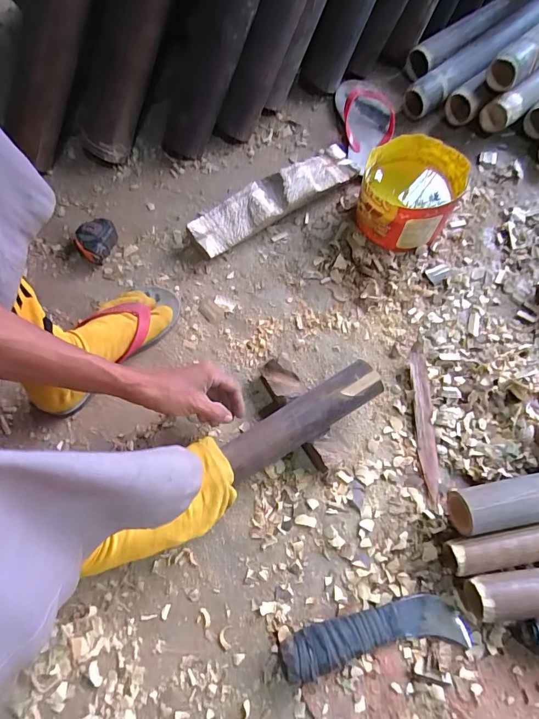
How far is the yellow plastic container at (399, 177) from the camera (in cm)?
62.7
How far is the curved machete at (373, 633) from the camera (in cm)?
44.6
